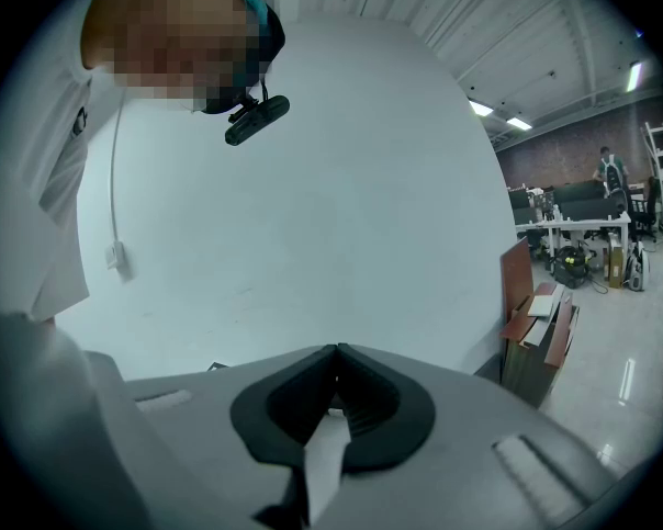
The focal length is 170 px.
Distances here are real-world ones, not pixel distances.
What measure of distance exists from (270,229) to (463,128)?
42.37 inches

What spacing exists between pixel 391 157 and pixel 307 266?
49.3cm

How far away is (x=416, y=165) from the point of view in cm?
54.0

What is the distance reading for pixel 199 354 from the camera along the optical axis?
472 mm

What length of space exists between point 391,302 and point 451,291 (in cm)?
30.9

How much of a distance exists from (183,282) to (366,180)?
2.297 feet

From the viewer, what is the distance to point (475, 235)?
24.42 inches

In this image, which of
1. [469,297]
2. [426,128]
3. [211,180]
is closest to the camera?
[211,180]

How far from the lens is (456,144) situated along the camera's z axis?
56.7cm

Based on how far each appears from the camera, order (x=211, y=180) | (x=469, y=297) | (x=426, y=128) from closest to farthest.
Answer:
(x=211, y=180)
(x=426, y=128)
(x=469, y=297)

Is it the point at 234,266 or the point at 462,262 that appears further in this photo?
the point at 462,262

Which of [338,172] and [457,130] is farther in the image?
[457,130]

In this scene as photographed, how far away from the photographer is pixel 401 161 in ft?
1.736

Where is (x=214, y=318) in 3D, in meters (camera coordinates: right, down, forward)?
(-0.386, 0.178, 0.474)

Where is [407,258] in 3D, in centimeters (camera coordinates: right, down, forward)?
(27.5, -2.3, 56.4)

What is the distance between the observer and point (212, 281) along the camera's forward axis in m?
0.465

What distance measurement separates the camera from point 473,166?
0.594 meters

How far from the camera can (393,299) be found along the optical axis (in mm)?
568

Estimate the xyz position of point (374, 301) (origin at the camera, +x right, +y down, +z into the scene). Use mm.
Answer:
(149, 126, 555)

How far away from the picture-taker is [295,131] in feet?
1.515

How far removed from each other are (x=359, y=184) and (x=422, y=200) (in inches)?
10.07

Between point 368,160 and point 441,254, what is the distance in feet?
1.503

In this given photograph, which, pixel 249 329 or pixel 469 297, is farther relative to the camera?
pixel 469 297
